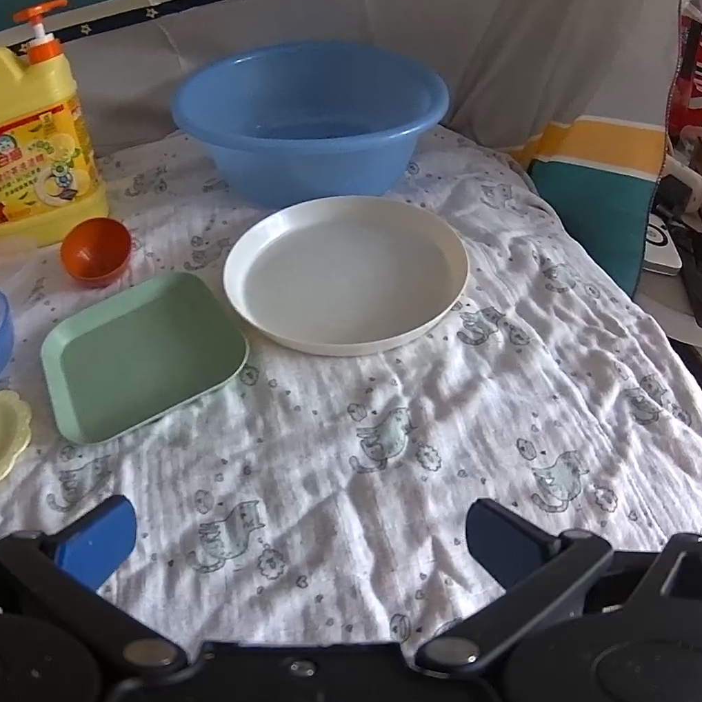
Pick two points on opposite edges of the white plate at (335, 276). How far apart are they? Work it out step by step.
Real span ≈ 18.9 cm
Edge pixels: (224, 276), (467, 276)
Span in pixels = 467 - 224 = 243 px
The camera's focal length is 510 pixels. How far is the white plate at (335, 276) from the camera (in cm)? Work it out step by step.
Distance = focal length × real span / span in pixels = 510 × 18.9 / 243 = 39.7 cm
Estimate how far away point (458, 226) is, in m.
0.436
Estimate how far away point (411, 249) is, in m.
0.418
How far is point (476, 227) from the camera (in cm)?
43.1
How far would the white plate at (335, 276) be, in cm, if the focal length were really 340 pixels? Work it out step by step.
Distance = focal length × real span / span in pixels = 340 × 18.9 / 243 = 26.4 cm
